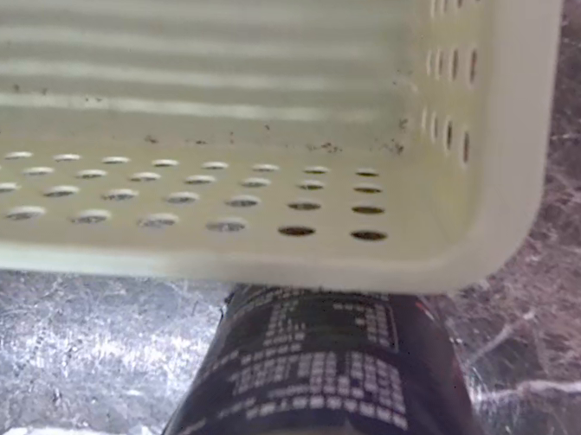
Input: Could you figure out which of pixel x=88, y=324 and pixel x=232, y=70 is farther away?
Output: pixel x=88, y=324
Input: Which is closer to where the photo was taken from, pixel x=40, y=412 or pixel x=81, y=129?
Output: pixel x=81, y=129
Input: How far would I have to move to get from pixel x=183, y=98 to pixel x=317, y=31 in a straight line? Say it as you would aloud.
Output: five centimetres
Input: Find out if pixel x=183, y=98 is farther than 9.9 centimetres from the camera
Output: yes
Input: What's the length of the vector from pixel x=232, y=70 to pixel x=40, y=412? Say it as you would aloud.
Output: fourteen centimetres
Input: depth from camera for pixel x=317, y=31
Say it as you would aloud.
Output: eighteen centimetres
